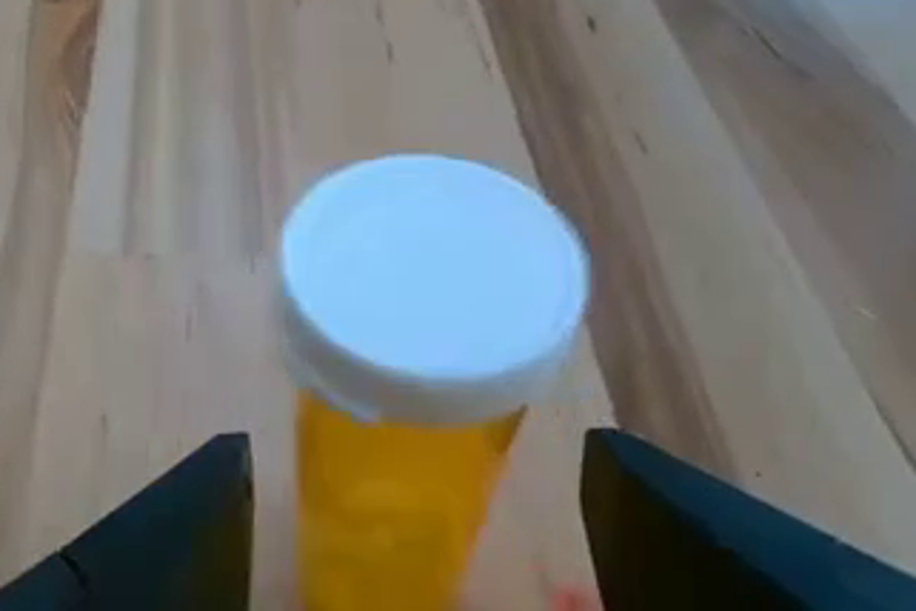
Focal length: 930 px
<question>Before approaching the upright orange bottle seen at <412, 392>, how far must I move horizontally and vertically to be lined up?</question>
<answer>0.2 inches left, 1.0 inches up</answer>
